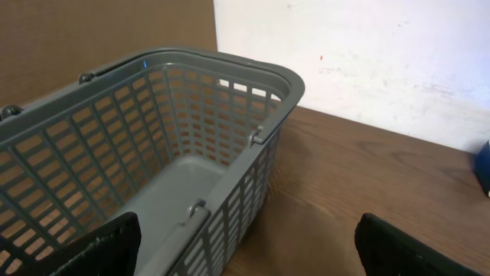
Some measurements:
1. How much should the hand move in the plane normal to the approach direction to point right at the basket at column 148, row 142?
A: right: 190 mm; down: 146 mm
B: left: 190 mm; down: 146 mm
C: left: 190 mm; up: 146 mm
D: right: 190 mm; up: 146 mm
B: left: 190 mm; down: 146 mm
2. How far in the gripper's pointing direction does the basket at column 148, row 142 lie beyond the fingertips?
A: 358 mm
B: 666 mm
A: 358 mm
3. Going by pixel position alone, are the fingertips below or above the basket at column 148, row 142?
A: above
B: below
B: below
